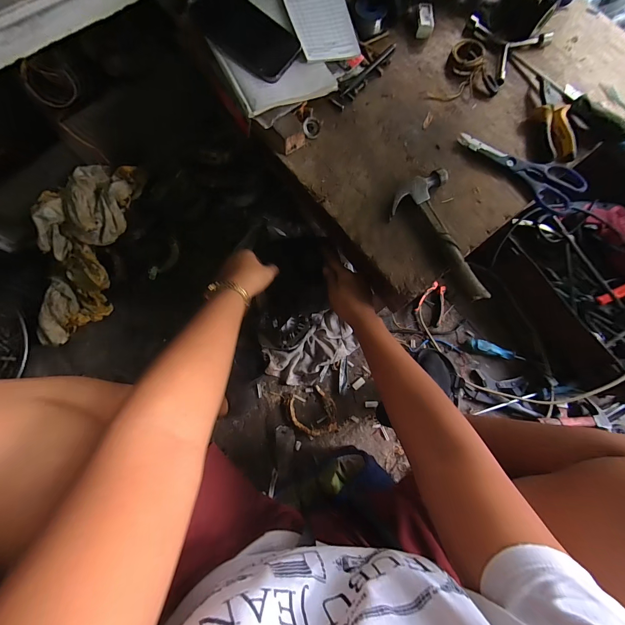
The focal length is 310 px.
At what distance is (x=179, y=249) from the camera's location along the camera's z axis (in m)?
0.799

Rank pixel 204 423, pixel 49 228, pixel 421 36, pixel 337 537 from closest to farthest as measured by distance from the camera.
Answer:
pixel 204 423 < pixel 337 537 < pixel 421 36 < pixel 49 228

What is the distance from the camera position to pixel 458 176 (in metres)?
0.491

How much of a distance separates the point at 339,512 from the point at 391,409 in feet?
0.620

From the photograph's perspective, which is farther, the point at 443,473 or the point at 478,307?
the point at 478,307

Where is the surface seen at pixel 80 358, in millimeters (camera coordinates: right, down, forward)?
(-563, 112, 751)

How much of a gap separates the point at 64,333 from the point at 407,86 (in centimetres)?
85.6

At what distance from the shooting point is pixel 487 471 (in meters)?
0.297

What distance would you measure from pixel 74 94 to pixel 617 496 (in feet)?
3.319

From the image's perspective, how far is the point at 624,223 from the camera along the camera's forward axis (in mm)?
663

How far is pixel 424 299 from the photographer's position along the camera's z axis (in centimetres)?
77.1

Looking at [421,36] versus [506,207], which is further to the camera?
[421,36]

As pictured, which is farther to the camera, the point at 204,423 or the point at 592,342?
the point at 592,342

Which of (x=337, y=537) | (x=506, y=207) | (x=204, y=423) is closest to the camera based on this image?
(x=204, y=423)

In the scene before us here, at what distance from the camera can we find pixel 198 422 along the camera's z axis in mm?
266

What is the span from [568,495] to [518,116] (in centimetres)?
56.4

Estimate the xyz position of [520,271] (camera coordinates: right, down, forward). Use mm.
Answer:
(490, -96, 727)

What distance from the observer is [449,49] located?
1.767 ft

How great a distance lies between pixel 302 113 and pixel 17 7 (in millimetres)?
404

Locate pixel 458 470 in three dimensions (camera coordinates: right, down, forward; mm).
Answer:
(143, 154, 303)

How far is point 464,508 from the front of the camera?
0.281 metres

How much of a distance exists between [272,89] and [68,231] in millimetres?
517

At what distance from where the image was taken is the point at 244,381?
733 millimetres
